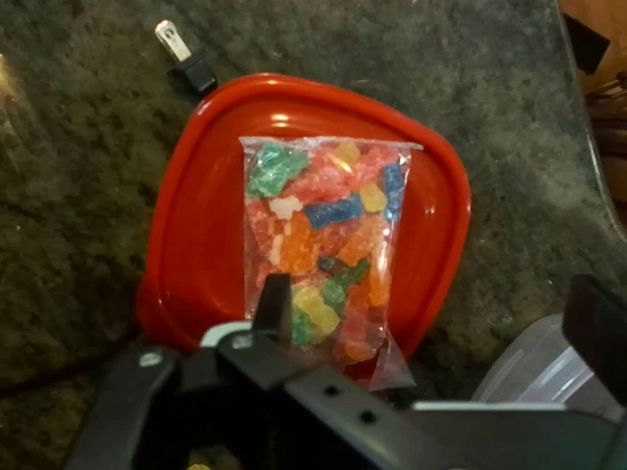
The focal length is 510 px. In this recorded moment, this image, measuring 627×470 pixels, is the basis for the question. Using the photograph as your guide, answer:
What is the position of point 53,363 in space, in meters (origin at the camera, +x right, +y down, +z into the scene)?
(-0.145, 0.072, 0.291)

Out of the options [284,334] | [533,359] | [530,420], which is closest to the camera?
[530,420]

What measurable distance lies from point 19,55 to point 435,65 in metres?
0.205

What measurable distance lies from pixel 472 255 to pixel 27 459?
0.284m

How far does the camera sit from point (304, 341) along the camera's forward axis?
25.4cm

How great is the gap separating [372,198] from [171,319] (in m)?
0.122

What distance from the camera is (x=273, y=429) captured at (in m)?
0.098

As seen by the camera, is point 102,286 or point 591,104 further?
point 591,104

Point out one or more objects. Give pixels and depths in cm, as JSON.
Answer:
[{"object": "plug", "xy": [187, 58], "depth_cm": 23.2}, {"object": "red lid", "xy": [193, 264], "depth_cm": 26.7}]

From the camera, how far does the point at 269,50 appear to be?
0.256m

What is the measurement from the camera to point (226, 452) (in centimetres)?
30.8

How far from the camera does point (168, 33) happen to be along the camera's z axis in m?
0.235

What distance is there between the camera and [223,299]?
0.273m

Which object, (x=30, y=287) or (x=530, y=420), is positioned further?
(x=30, y=287)

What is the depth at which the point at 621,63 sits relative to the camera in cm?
109.4

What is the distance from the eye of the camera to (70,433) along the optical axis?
30.2cm

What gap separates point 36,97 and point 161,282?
0.110 m

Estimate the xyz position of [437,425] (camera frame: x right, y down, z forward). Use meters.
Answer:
(0.022, 0.033, 0.088)
